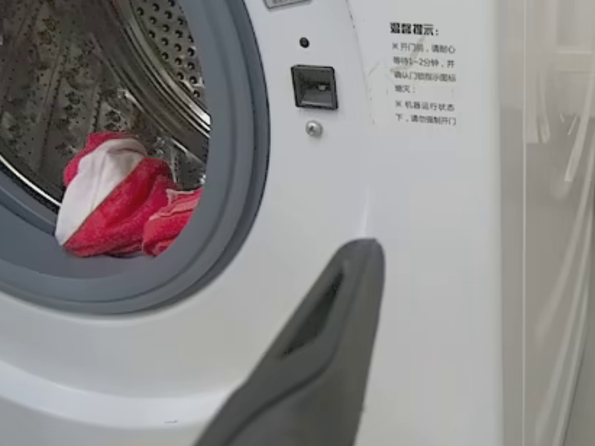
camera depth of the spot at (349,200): 38.4 centimetres
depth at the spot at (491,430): 39.5 centimetres
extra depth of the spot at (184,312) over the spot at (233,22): 12.0 centimetres
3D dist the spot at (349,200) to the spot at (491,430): 15.4 centimetres
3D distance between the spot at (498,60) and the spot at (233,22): 13.7 centimetres
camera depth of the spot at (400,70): 31.6 centimetres
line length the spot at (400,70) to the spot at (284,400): 25.4 centimetres
